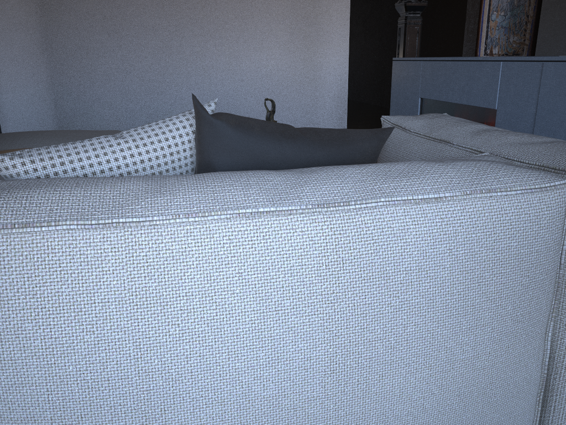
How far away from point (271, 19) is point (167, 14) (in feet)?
3.78

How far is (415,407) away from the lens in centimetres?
85

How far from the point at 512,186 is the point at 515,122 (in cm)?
190

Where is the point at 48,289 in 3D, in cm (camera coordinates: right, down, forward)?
(-33, 10, 69)

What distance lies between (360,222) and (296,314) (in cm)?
17

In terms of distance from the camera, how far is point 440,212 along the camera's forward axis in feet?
2.63

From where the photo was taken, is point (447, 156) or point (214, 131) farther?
point (447, 156)

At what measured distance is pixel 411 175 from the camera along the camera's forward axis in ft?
2.80

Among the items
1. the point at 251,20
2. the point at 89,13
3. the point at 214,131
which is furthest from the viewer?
the point at 251,20

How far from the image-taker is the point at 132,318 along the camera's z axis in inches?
27.9

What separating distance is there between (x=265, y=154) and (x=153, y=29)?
494cm

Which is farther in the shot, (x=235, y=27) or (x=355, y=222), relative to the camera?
(x=235, y=27)

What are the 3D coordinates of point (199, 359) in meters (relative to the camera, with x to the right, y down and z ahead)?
(-0.12, 0.22, 0.74)

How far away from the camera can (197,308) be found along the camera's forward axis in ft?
2.39

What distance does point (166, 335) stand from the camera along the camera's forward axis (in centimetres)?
72

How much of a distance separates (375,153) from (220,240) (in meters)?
0.51

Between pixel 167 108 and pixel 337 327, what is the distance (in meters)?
5.24

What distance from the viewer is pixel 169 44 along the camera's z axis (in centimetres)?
543

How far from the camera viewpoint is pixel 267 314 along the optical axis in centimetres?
75

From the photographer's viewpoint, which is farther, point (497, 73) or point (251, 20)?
point (251, 20)

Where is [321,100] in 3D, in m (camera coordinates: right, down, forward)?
(0.48, -1.40, 5.98)

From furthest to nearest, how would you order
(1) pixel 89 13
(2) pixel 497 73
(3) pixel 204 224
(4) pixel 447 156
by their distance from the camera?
(1) pixel 89 13 > (2) pixel 497 73 > (4) pixel 447 156 > (3) pixel 204 224

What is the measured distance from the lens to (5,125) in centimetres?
532
